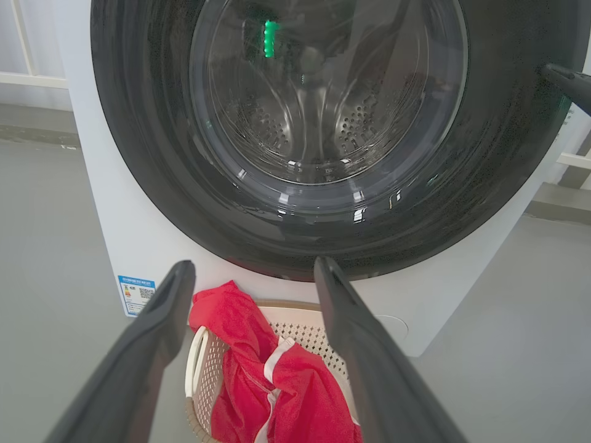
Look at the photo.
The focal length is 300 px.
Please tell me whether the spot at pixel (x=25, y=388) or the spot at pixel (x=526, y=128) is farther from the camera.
The spot at pixel (x=25, y=388).
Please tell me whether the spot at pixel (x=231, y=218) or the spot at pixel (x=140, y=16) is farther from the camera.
The spot at pixel (x=231, y=218).
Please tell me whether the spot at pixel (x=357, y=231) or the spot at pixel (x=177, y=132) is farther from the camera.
The spot at pixel (x=357, y=231).
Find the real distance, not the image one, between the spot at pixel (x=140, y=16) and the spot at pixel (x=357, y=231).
Approximately 0.334 m.
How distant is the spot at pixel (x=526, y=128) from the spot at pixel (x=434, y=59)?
Approximately 0.110 m.
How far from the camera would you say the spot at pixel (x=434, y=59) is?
Approximately 0.308 m.
